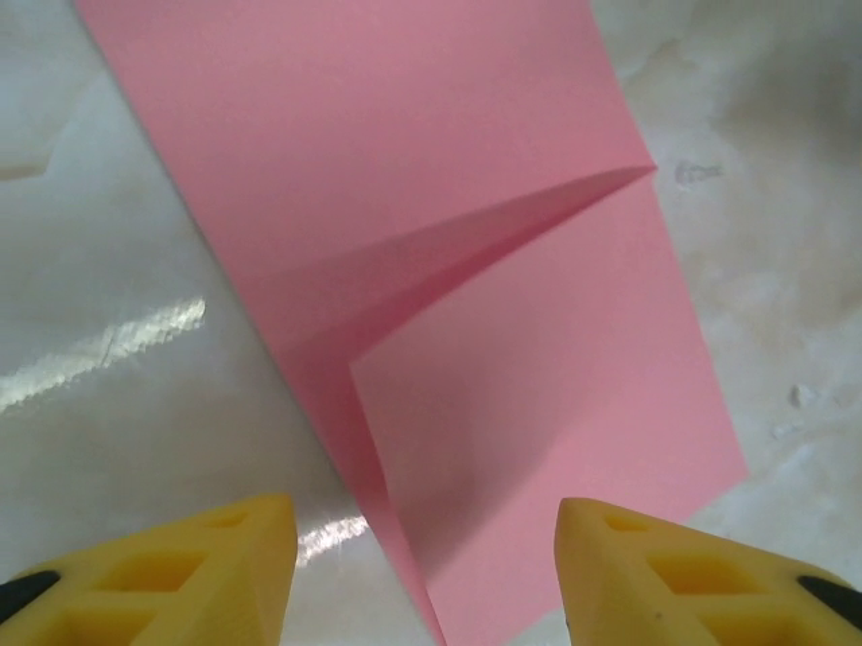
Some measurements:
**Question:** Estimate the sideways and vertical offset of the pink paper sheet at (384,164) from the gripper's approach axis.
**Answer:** The gripper should go 0.3 in to the left and 2.1 in up.

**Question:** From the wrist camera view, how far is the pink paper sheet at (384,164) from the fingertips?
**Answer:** I estimate 2.7 in.

